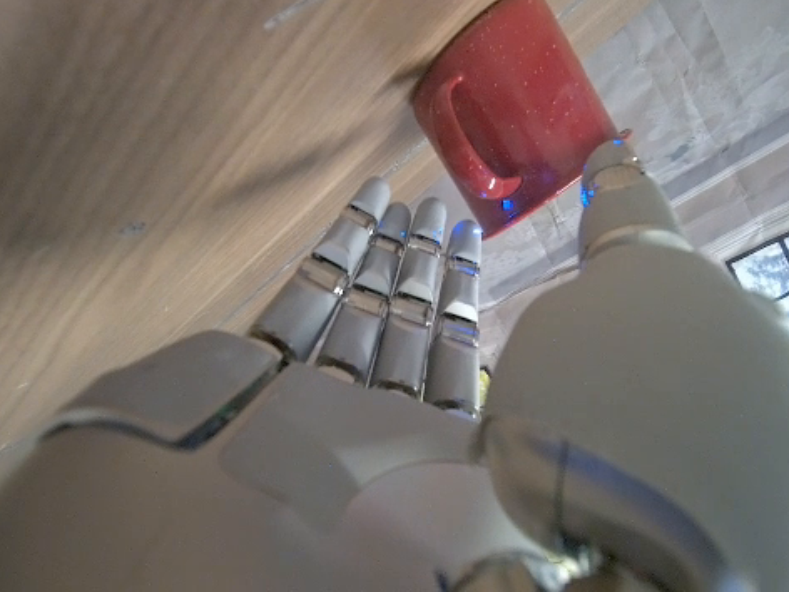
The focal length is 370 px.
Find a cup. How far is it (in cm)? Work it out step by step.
Pixel: (514, 107)
Endpoints: (438, 151), (582, 68)
Size in the image = sqrt((582 - 438)^2 + (151 - 68)^2) = 166 px
True size: about 7.3 cm
Distance from the camera = focal length * true size / size in the image = 370 * 7.3 / 166 = 16.3 cm
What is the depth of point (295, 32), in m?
0.10
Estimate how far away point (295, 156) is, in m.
0.17
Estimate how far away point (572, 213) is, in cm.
50.9
